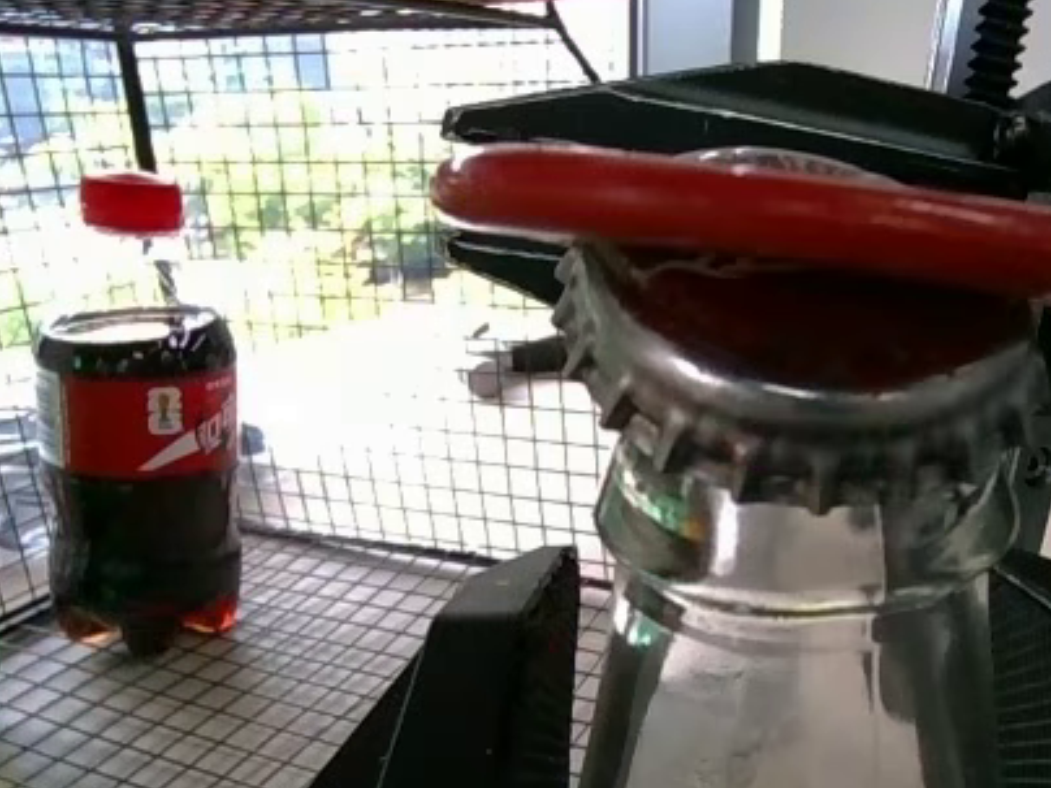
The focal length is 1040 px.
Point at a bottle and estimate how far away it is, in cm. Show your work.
Pixel: (139, 430)
Opposite edges: (129, 174), (144, 652)
Span in pixels = √((144 - 129)² + (652 - 174)²) = 478 px
True span ≈ 15.7 cm
Distance from the camera = focal length · true span / span in pixels = 1040 · 15.7 / 478 = 34.2 cm
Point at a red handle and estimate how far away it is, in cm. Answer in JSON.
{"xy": [982, 245], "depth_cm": 6.2}
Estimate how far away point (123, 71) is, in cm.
39.2
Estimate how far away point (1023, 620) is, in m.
0.084
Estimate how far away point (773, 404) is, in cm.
6.7
